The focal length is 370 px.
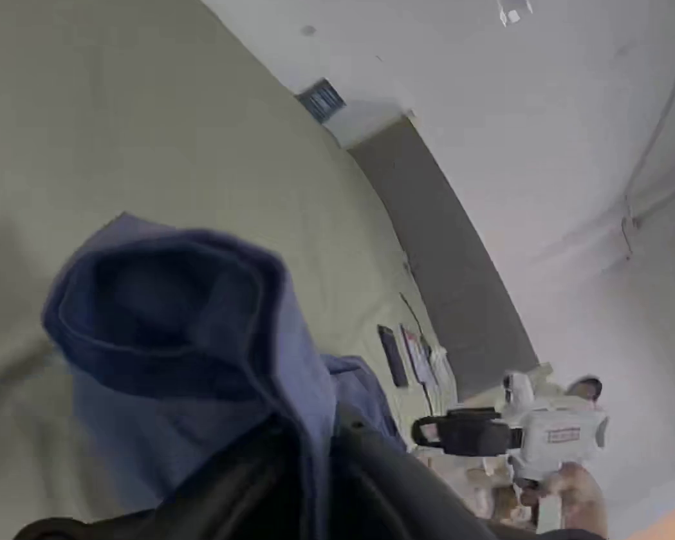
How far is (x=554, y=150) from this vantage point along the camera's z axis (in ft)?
7.388

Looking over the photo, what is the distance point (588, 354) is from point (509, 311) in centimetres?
409.7

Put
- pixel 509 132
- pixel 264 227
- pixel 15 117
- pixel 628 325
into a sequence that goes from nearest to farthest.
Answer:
pixel 15 117
pixel 264 227
pixel 509 132
pixel 628 325

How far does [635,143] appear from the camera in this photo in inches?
98.62

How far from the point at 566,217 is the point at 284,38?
3756 millimetres

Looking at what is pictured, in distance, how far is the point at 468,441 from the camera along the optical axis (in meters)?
0.362

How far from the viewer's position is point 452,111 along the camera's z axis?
1636 millimetres

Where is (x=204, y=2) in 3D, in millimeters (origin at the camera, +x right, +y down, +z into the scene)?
(-388, -789, 838)

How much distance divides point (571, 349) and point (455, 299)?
13.463 ft

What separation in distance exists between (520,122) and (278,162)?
1788 millimetres

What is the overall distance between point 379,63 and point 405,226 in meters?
0.653

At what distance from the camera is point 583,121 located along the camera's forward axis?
2001mm

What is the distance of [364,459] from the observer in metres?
0.079

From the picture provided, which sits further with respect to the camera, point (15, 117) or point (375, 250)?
point (375, 250)

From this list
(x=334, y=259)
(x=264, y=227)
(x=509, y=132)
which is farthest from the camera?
(x=509, y=132)

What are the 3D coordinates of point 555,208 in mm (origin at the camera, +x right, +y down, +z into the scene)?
(2186, -592, 3210)

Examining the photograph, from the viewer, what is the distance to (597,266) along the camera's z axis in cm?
423.5

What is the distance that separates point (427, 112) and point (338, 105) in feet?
1.558

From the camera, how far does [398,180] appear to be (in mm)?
1406

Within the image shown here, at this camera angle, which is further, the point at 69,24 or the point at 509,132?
the point at 509,132

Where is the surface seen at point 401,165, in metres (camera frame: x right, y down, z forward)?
(0.262, -0.421, 1.419)

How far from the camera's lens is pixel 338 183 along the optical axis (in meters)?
1.068

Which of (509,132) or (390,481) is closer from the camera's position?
(390,481)
